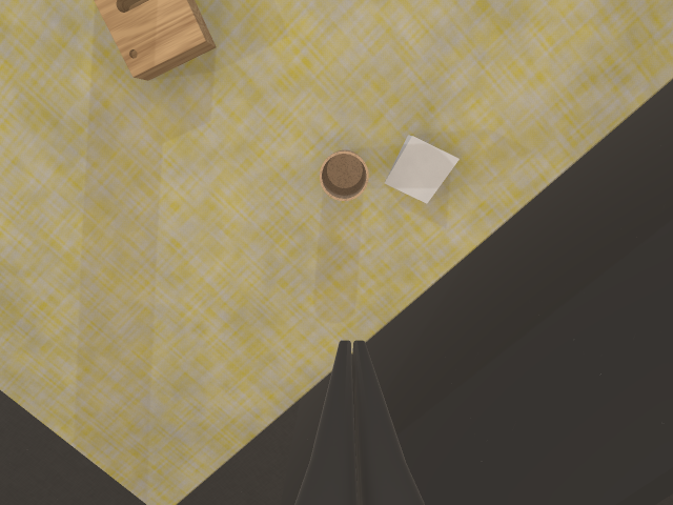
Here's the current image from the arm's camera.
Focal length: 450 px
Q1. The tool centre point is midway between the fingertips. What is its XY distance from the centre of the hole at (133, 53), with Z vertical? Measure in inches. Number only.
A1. 8.7

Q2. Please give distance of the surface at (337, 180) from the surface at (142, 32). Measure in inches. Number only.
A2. 7.9

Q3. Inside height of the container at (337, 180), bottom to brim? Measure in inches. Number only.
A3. 2.1

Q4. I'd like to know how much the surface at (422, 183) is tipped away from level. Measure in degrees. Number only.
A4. 32

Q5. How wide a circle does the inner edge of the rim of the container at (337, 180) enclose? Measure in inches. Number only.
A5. 1.4

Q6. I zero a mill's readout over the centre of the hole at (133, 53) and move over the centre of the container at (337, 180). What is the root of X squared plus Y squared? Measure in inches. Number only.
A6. 7.8

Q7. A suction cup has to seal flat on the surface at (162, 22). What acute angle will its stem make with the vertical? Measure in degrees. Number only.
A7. 0

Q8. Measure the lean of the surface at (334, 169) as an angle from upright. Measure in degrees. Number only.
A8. 90

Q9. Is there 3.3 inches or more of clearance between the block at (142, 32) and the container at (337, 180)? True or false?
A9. true

